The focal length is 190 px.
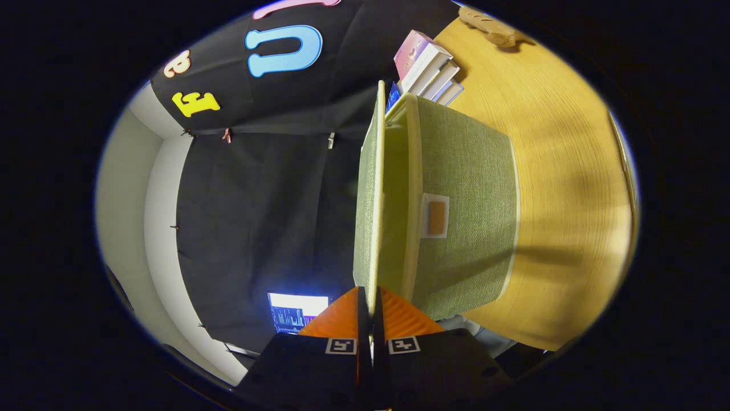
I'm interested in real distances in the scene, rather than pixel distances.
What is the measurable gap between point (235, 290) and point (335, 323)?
4.021 feet

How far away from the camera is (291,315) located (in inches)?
31.15

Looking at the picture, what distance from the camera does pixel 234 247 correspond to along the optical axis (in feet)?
2.90

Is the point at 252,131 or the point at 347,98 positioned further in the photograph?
the point at 252,131

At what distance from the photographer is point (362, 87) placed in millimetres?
678

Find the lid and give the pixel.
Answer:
(368, 200)

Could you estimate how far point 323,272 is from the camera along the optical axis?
3.285 ft

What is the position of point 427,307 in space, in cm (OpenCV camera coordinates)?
(5.4, 10.2, 14.9)

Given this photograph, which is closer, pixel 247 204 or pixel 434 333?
pixel 434 333

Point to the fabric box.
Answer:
(467, 217)

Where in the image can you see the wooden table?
(564,200)

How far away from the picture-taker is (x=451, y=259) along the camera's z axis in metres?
0.15

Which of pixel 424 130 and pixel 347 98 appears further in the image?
pixel 347 98

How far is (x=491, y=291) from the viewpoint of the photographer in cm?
17.9

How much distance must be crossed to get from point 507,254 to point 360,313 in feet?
0.65

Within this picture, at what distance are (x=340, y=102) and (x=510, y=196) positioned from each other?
929 millimetres

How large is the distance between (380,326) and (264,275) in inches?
43.42

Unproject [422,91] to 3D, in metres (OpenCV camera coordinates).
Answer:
(0.107, -0.288, 0.296)

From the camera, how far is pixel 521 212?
0.612 feet

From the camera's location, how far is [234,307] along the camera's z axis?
83.0 cm
